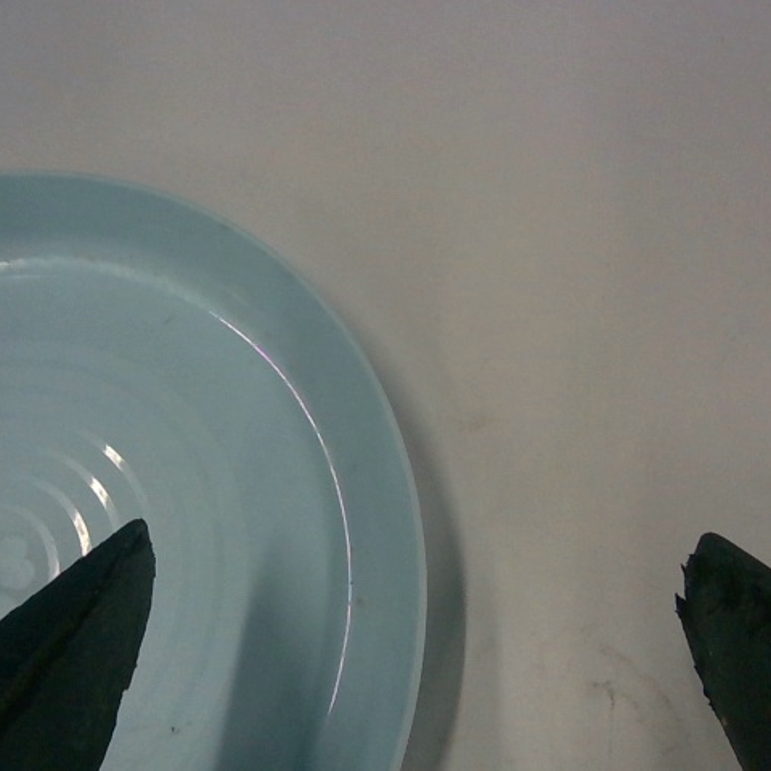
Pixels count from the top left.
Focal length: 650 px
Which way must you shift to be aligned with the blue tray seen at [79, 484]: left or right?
Left!
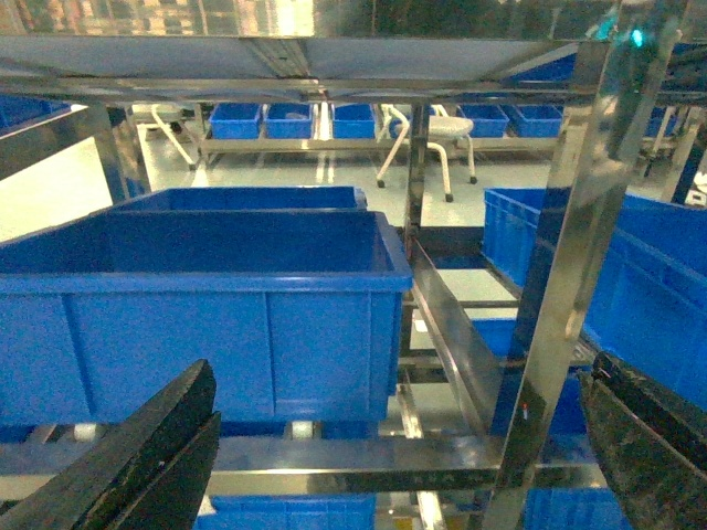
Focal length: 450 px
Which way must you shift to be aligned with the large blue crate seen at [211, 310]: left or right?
Left!
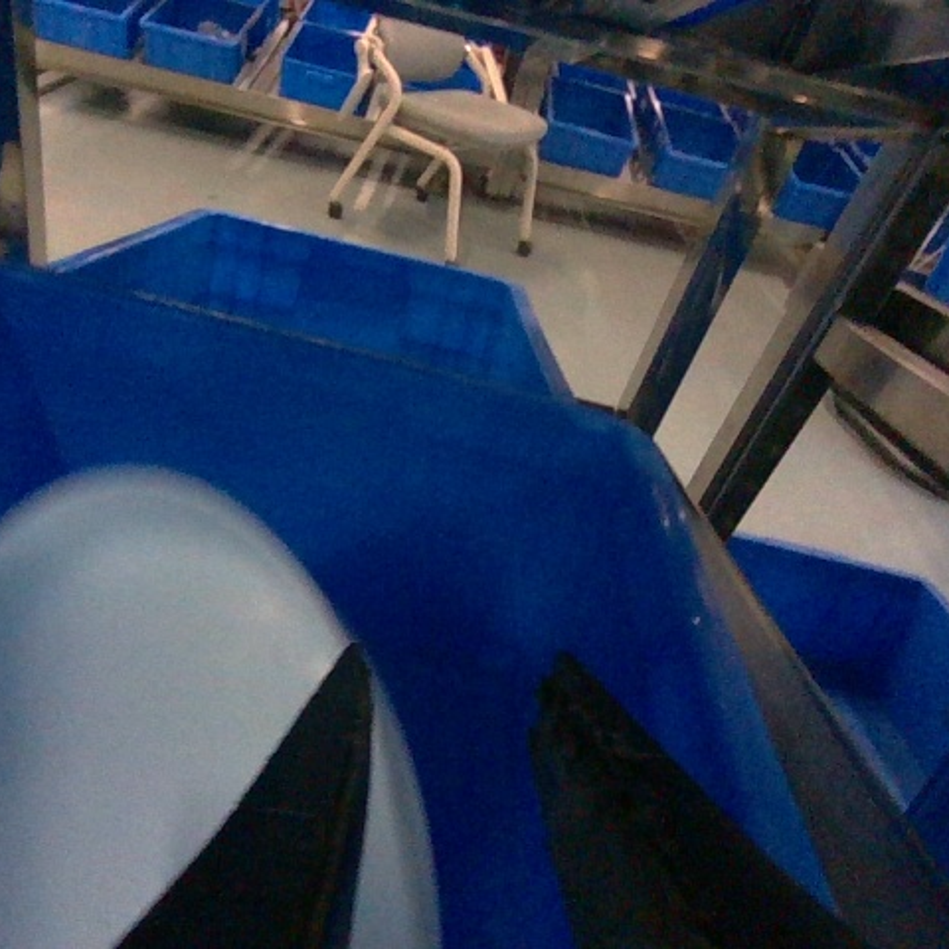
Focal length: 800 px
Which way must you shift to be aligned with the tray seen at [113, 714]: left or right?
Left!
